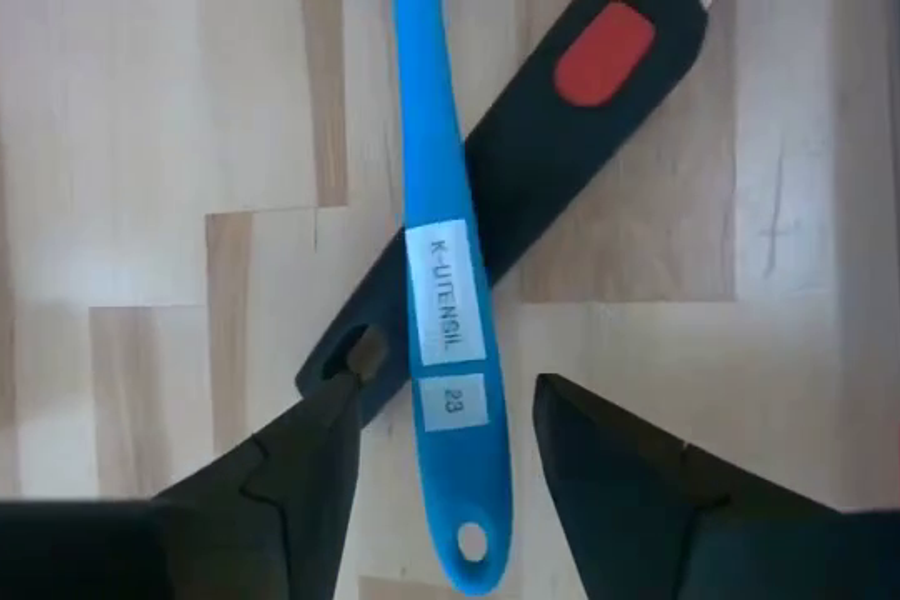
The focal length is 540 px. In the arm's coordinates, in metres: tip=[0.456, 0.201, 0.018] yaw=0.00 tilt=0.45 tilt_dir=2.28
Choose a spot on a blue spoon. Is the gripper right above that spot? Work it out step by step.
Blue spoon: pixel (459, 394)
Going straight down, the gripper lands at: (450, 394)
Gap right in the picture ≈ 0.005 m
Gap up in the picture ≈ 0.003 m
Picture right, in the arm's axes = (cos(yaw), sin(yaw)) = (cos(0.00), sin(0.00)) = (1.000, 0.000)
Picture up, in the arm's axes = (-sin(yaw), cos(yaw)) = (0.000, 1.000)
Move = gap right · picture right + gap up · picture up = 0.005 · (1.000, 0.000) + 0.003 · (0.000, 1.000) = (0.005, 0.003) m
Goal = tip + move = (0.456, 0.201) + (0.005, 0.003) = (0.461, 0.204) m
Length of the move = √(0.005² + 0.003²) = 0.006 m
Lined up (within 0.02 m)? 0.006 < 0.02, so yes
